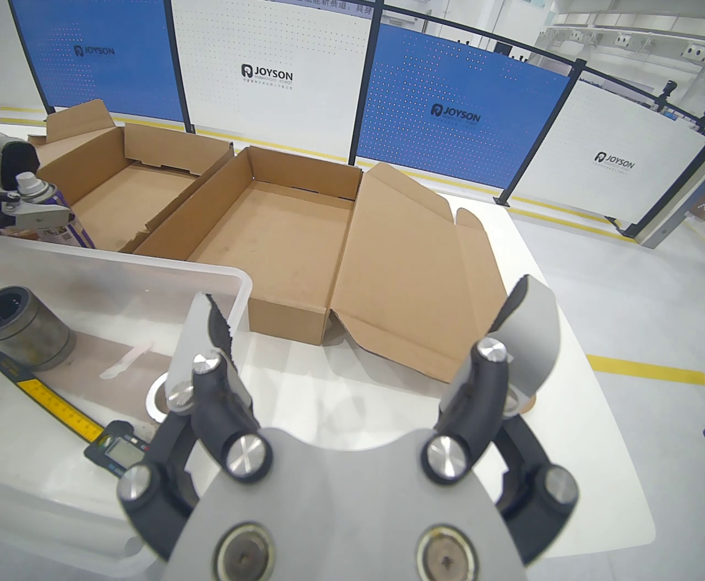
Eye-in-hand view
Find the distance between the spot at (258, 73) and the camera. It's about 1969mm away.
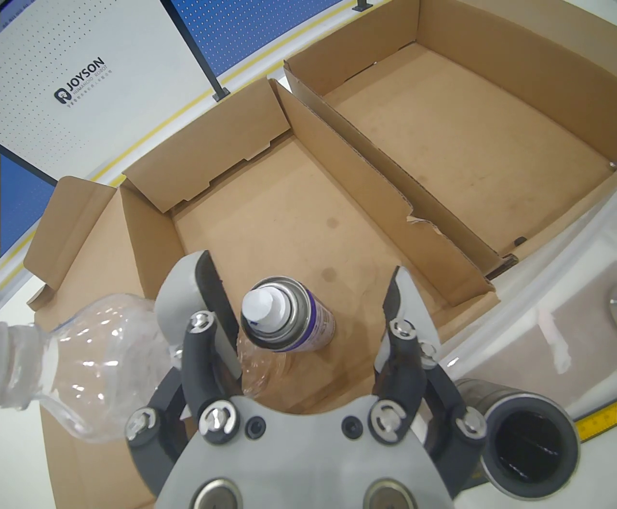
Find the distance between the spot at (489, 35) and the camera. It's about 229mm away.
